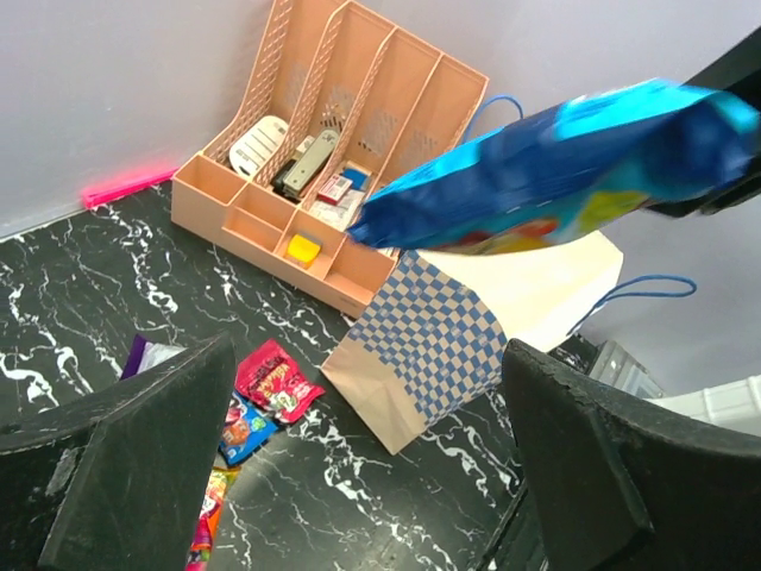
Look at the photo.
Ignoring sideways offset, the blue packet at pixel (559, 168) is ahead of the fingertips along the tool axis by 3 inches.
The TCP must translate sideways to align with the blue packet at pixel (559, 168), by 3 inches right.
